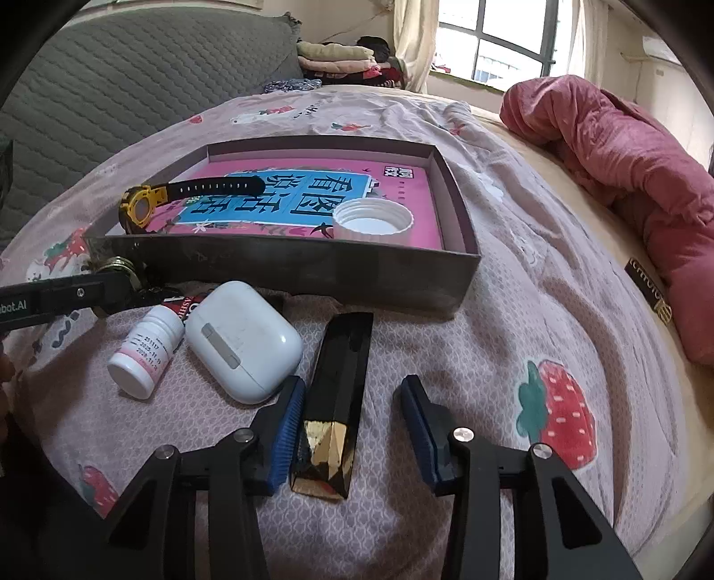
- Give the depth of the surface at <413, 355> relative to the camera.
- 13.0 cm.
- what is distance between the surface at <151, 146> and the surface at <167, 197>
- 43.5 cm.
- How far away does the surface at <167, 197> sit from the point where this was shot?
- 19.8 cm.
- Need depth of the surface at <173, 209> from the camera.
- 21.0 cm.
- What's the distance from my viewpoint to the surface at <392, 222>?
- 17.0 cm.
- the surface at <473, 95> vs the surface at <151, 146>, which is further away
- The surface at <473, 95>.
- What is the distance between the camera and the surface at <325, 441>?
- 9.1 cm.
